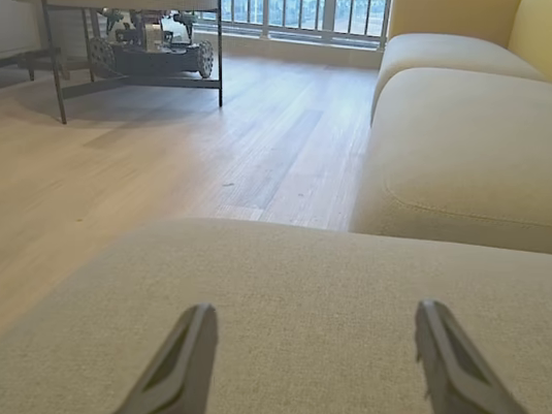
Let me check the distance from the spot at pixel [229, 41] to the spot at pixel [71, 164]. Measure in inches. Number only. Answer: 87.4
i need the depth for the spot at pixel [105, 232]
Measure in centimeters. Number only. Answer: 124.7
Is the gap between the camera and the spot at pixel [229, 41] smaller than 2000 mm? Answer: no
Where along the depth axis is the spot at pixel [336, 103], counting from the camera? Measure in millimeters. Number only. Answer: 2434
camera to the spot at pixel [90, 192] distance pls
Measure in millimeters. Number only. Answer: 1450
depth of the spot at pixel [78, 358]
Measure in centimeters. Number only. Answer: 32.1
